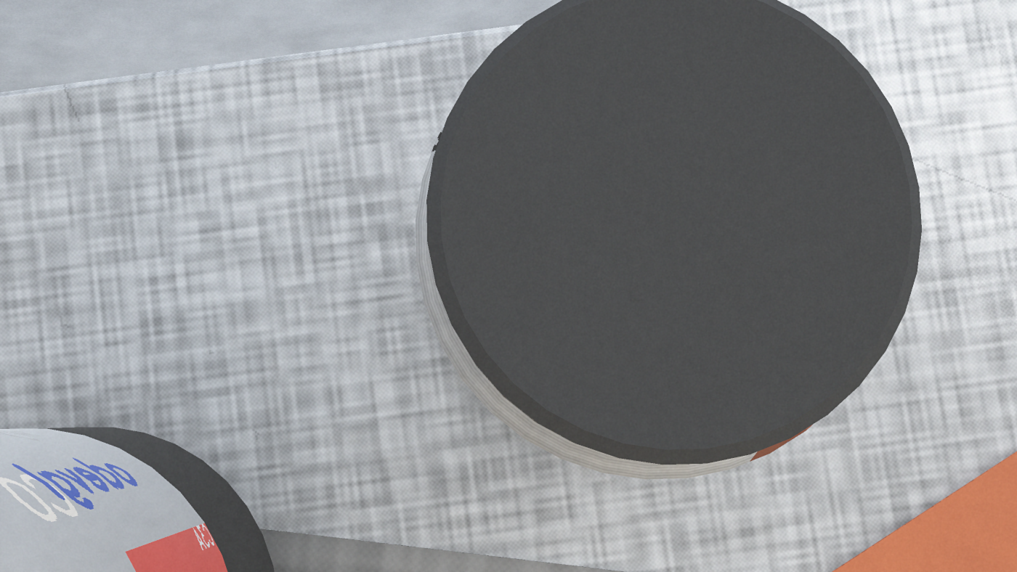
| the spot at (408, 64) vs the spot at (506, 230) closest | the spot at (506, 230) |
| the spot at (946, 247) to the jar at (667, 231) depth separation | 129 mm |
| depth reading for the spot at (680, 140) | 155 mm |
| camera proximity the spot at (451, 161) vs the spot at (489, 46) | the spot at (451, 161) |
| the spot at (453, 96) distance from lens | 286 mm |
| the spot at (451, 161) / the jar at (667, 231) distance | 30 mm |
